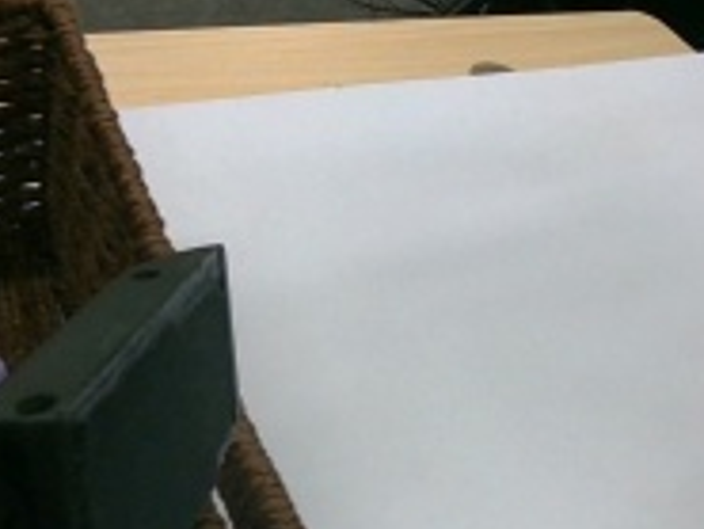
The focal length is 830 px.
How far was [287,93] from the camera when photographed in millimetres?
499

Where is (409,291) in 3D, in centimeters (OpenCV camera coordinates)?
(2.9, 1.3, 40.9)

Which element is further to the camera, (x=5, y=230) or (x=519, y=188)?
(x=519, y=188)

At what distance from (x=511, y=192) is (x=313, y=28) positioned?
0.679ft

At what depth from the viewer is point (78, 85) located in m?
0.280

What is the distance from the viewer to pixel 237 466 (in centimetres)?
20.6

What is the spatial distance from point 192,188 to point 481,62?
282mm

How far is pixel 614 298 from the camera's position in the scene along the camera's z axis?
0.440m

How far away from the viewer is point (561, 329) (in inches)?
16.32

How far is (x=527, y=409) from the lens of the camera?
376mm

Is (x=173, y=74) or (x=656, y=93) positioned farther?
(x=656, y=93)

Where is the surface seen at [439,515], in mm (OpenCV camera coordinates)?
(36, 100, 330)

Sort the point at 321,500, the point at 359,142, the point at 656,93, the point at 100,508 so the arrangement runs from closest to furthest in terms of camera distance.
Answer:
1. the point at 100,508
2. the point at 321,500
3. the point at 359,142
4. the point at 656,93

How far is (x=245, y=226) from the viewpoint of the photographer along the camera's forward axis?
16.38 inches

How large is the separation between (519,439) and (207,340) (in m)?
0.303

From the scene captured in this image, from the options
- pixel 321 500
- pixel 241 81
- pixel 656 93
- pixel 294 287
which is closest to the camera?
pixel 321 500

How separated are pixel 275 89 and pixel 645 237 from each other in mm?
249

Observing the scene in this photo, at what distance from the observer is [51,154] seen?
0.324m

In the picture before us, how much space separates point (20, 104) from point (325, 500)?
18.5 centimetres

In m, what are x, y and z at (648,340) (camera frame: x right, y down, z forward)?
(0.158, 0.041, 0.422)

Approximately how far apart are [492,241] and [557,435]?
122mm

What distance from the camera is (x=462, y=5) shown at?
1649 millimetres

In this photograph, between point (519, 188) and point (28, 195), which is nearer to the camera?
point (28, 195)
